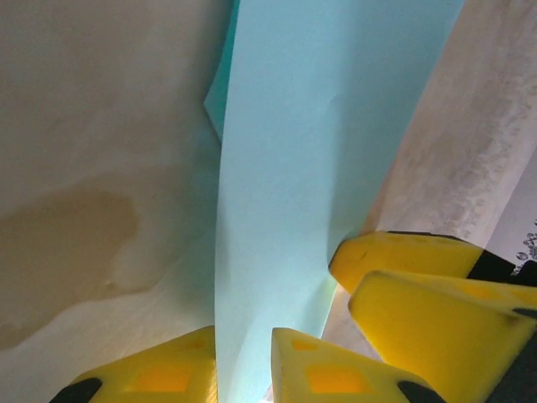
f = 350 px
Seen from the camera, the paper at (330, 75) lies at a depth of 9.0 cm.
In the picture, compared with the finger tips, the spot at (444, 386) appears lower.
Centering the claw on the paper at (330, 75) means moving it 2.1 cm to the right and 6.5 cm up.
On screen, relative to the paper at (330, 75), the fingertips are lower.
